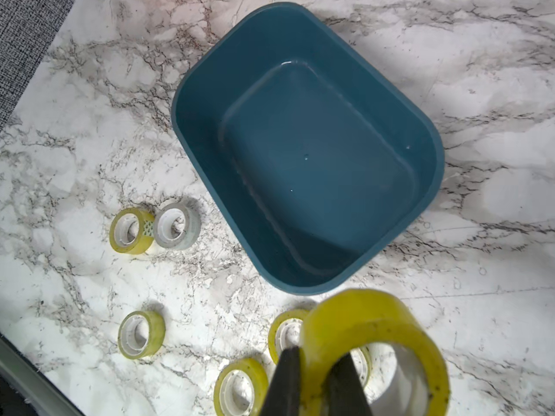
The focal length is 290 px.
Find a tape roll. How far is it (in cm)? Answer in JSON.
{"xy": [131, 228], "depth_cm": 34.9}
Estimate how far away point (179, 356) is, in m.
0.29
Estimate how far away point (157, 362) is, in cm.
29.5
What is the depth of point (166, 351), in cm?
29.5
